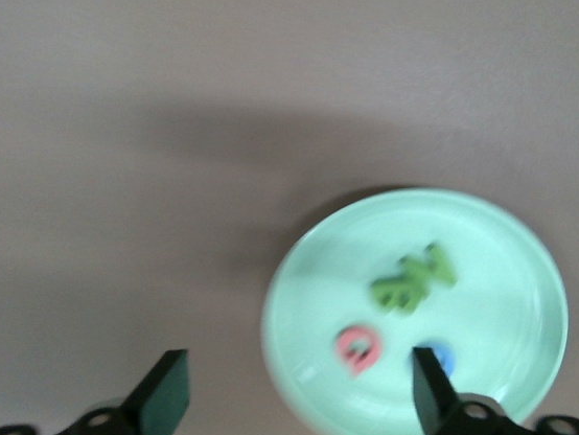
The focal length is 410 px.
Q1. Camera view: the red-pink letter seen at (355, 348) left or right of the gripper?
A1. right

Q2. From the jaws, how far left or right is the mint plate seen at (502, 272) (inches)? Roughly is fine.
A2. 5 in right

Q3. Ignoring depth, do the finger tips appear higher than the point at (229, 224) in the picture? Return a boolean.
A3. false

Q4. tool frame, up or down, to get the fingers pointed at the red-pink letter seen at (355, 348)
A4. down

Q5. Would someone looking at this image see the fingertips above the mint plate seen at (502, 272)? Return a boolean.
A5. false

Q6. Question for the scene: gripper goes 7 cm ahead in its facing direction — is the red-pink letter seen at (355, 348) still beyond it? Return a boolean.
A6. true

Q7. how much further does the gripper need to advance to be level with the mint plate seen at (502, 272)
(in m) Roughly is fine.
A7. 0.11 m

